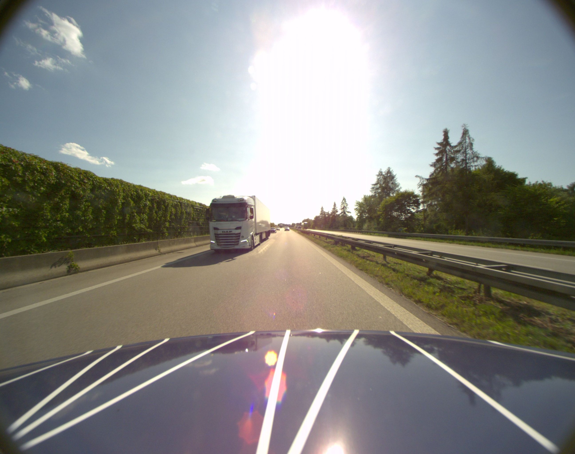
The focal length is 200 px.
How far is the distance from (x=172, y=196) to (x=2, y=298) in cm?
1345

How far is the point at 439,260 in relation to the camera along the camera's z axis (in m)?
10.9

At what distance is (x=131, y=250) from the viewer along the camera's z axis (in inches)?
415

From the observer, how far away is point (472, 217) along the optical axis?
21381 mm

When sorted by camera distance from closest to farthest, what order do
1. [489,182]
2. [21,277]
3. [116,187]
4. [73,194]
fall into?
[21,277] < [73,194] < [116,187] < [489,182]

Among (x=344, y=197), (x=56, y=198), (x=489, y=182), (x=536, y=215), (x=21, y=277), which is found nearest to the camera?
(x=21, y=277)

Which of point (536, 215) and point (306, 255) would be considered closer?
point (306, 255)

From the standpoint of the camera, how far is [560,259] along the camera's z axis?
11.5m

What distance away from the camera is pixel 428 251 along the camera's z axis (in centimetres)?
1539

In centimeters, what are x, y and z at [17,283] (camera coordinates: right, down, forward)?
(-809, 163, 603)

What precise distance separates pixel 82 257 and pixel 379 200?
42.5 meters

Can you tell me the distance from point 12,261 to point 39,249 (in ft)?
2.86

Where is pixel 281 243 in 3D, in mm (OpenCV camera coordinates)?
(-665, 1381, 19563)

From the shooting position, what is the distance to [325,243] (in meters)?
19.7

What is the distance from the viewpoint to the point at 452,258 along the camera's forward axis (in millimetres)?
11778

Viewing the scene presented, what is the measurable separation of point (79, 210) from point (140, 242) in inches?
187

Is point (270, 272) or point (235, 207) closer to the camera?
point (270, 272)

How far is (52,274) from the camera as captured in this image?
694cm

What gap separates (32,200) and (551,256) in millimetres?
29057

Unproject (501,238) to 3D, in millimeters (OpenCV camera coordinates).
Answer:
(20049, 880, 19063)

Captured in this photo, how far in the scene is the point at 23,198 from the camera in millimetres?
7448

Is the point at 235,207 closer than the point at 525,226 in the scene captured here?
Yes

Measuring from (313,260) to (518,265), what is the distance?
391 inches
